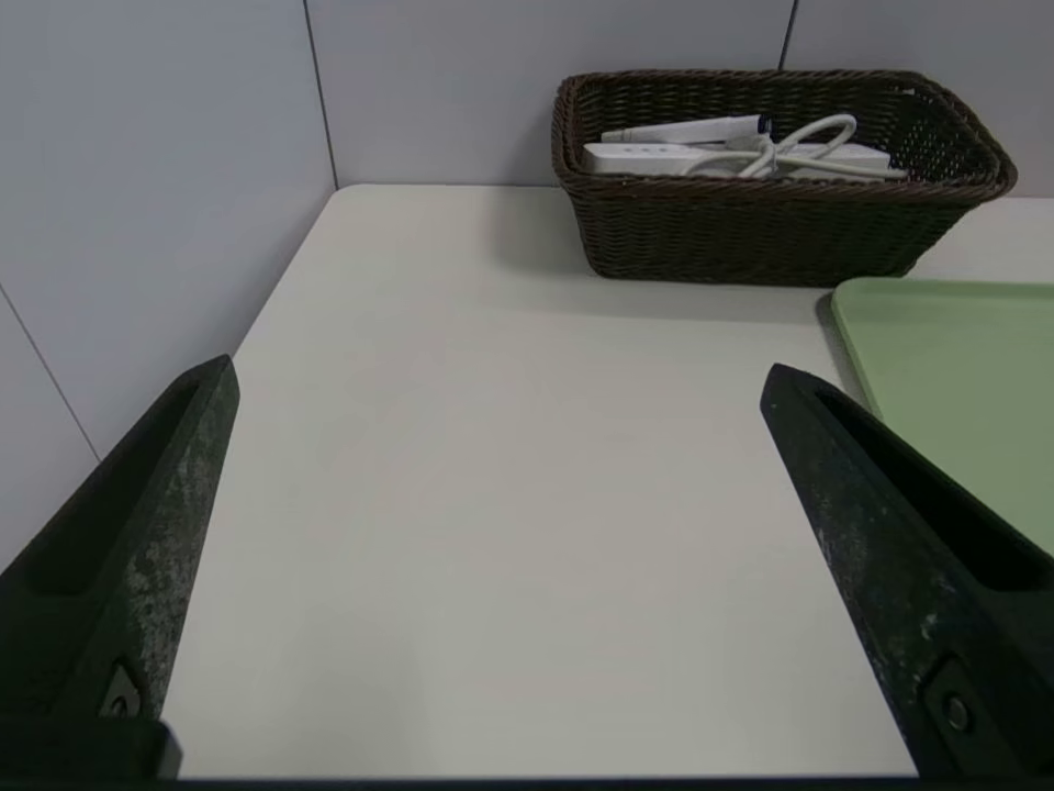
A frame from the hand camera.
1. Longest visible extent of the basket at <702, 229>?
approximately 28cm
